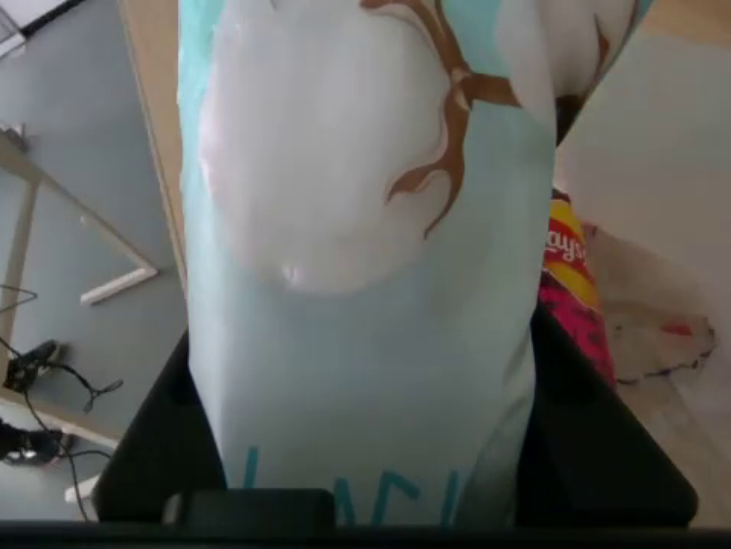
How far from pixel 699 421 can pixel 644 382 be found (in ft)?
0.074

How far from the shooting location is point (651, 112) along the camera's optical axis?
11.77 inches

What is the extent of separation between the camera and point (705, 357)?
20.9cm

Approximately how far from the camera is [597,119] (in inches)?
11.94

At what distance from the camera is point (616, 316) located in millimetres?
230

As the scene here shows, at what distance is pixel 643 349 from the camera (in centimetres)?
21.9

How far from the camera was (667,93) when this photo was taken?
0.304 metres

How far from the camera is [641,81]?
1.028 ft

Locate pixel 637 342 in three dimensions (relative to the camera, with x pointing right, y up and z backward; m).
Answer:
(0.117, -0.030, -0.221)

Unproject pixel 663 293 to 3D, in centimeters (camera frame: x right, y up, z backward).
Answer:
(13.1, -0.9, -22.8)

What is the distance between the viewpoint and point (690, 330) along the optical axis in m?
0.217

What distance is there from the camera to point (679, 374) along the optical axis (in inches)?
8.25

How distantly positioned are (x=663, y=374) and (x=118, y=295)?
1.747 metres

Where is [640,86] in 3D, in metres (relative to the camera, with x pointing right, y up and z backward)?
(0.166, 0.115, -0.312)
